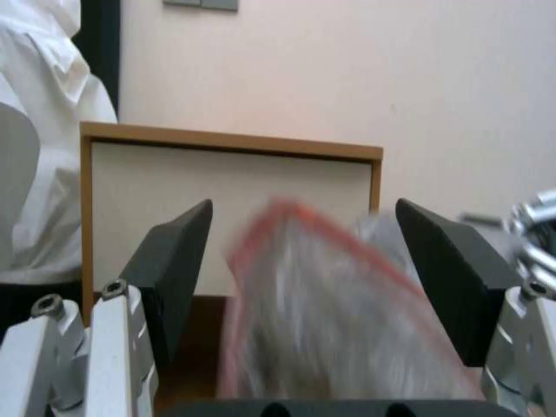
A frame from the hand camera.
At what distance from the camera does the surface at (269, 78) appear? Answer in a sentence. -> I'd estimate 67.4cm.
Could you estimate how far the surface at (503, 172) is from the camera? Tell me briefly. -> Estimated at 75.0cm.
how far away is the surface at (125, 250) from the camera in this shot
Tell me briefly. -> Depth: 36.0cm.
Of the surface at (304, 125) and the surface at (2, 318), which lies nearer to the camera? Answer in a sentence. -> The surface at (2, 318) is nearer the lens.
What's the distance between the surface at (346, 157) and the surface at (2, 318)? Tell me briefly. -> Straight line: 44.7cm.
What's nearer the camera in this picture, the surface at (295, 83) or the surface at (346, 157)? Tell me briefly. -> Going with the surface at (346, 157).
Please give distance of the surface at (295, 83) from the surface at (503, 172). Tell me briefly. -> roughly 57.9cm
